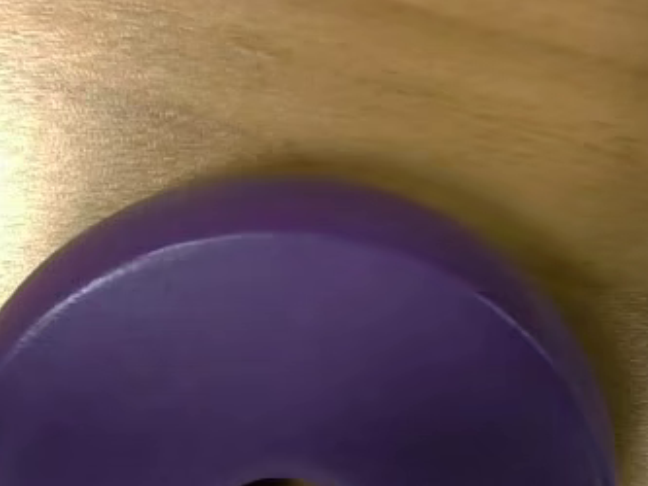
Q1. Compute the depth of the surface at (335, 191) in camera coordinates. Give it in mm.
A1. 80 millimeters.

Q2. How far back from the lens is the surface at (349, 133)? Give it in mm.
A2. 89 millimeters.

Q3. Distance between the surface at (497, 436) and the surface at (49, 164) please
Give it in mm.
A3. 60 millimeters.

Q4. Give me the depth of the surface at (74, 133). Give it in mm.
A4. 89 millimeters.

